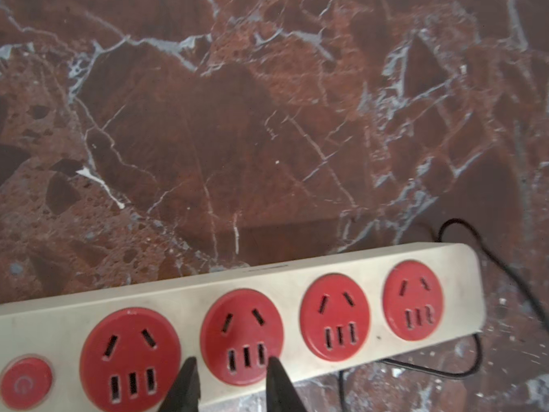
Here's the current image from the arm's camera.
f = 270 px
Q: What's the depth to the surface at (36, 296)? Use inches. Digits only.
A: 4.2
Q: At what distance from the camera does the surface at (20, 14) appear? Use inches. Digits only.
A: 4.6
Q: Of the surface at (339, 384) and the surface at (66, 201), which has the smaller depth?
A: surface at (66, 201)
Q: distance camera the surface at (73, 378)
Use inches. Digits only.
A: 3.4
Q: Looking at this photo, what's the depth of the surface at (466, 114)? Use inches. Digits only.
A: 8.9
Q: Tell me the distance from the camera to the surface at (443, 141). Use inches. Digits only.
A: 8.4
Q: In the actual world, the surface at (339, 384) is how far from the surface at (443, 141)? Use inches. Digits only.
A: 6.6
